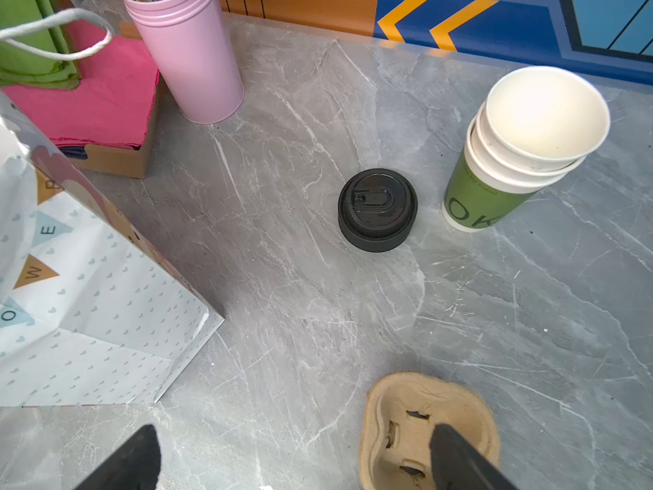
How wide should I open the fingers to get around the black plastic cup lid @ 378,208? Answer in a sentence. The estimated width of the black plastic cup lid @ 378,208 is 8.7 centimeters.
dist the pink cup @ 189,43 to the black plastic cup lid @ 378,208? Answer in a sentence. The actual distance between the pink cup @ 189,43 and the black plastic cup lid @ 378,208 is close to 28.8 centimeters.
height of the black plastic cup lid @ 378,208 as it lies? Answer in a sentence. In this pose, the height of the black plastic cup lid @ 378,208 is 4.4 centimeters.
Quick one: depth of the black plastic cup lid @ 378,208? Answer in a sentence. The camera sees the black plastic cup lid @ 378,208 at a depth of 34.1 centimeters.
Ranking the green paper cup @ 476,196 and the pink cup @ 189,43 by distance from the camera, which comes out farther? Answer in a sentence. Measured from the camera, the farther of the green paper cup @ 476,196 and the pink cup @ 189,43 is the pink cup.
